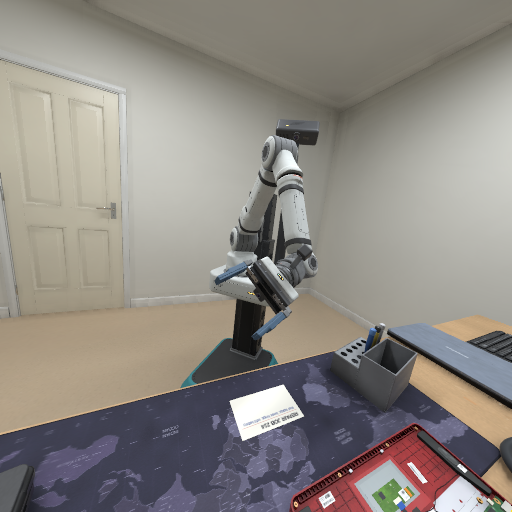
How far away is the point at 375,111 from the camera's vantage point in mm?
2177

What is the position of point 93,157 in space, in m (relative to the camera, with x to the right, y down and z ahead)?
(-1.422, -0.862, 1.736)

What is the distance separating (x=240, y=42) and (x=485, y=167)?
2.171 meters

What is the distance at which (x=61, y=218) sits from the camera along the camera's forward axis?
5.712 ft

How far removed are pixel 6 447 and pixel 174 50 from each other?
2.629 m

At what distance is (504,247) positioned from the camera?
1337 millimetres

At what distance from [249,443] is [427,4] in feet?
7.913

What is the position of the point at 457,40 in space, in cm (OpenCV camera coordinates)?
(150.6, -161.1, 148.3)

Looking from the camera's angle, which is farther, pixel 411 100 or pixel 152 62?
pixel 411 100

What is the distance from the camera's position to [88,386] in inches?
47.09

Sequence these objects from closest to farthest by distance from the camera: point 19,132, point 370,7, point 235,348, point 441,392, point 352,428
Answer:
point 352,428, point 441,392, point 235,348, point 370,7, point 19,132

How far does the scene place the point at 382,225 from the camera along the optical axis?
2088 mm

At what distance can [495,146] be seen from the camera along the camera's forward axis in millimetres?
1380

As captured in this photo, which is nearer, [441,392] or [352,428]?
[352,428]

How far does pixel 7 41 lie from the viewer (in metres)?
1.404

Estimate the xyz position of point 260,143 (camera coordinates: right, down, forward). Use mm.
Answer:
(52, -1298, 2290)

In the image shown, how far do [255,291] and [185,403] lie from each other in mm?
252

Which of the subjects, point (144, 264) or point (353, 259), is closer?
point (144, 264)

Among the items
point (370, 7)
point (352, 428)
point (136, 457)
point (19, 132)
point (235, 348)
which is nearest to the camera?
point (136, 457)

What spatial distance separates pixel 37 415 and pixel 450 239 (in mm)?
2894

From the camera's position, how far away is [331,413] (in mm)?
394

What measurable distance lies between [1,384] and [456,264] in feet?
10.322

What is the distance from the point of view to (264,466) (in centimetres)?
29.9
